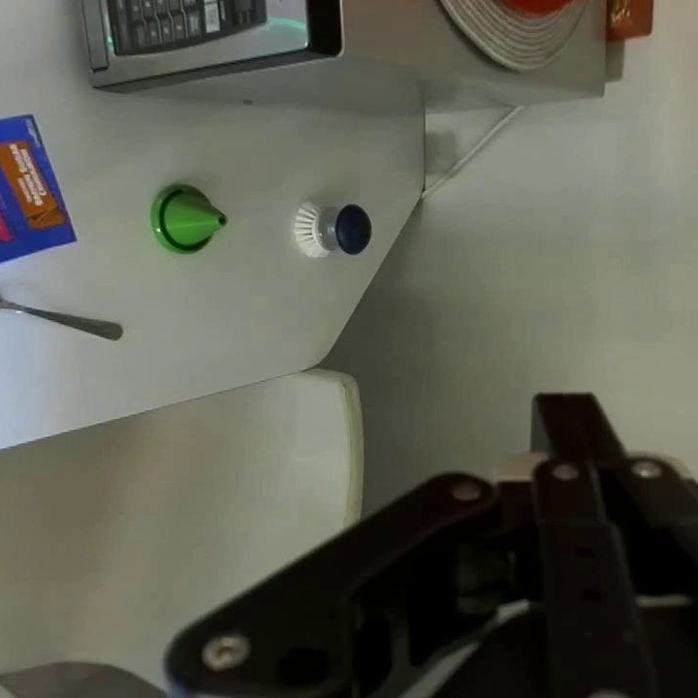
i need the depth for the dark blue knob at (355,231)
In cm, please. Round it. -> That's 85 cm.
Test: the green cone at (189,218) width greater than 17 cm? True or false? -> false
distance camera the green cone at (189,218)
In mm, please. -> Maybe 710 mm.
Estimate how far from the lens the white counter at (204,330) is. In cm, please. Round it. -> The depth is 78 cm.
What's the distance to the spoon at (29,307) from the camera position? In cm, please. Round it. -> It's about 63 cm away.
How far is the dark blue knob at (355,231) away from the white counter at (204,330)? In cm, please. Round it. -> Close to 21 cm.
